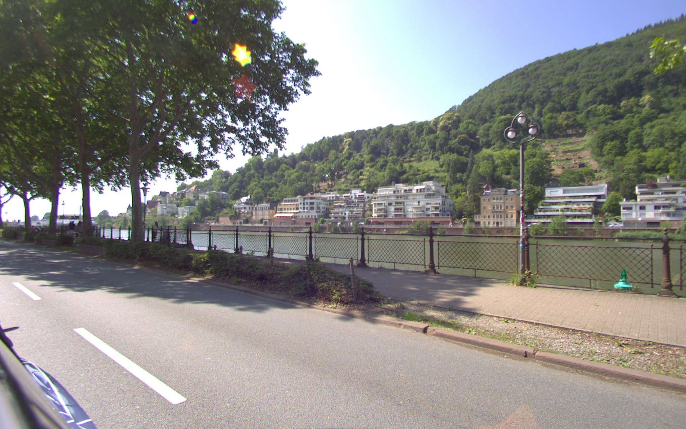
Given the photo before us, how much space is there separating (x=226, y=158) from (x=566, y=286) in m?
22.0

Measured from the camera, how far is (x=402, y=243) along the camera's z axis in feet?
35.1

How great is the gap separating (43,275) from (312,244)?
8284 millimetres

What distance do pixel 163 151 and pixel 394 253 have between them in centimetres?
2407

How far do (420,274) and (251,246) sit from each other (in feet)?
27.3

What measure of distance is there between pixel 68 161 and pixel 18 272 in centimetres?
3535

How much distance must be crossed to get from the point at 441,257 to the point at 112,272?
34.2 ft

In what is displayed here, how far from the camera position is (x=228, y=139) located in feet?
78.8

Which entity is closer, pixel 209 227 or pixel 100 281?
pixel 100 281

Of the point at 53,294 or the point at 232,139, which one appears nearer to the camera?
the point at 53,294

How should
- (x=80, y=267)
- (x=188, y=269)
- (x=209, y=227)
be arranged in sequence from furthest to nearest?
1. (x=209, y=227)
2. (x=80, y=267)
3. (x=188, y=269)

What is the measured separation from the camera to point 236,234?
16748 mm

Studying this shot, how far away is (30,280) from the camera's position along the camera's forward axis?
9.42m

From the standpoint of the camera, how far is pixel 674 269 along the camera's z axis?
682 centimetres

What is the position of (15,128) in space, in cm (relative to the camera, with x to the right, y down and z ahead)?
(-2980, -757, 3297)

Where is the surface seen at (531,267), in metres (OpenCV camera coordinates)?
(4.55, 1.25, 8.39)

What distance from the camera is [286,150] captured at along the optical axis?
22.4 m

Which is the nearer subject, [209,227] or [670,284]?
[670,284]

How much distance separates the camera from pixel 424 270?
1033 centimetres

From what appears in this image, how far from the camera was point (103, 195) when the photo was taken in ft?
168

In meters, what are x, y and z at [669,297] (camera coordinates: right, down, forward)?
(6.19, 1.53, 6.65)

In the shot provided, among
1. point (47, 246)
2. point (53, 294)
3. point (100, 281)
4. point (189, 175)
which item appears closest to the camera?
point (53, 294)

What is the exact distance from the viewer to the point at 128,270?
1239 centimetres
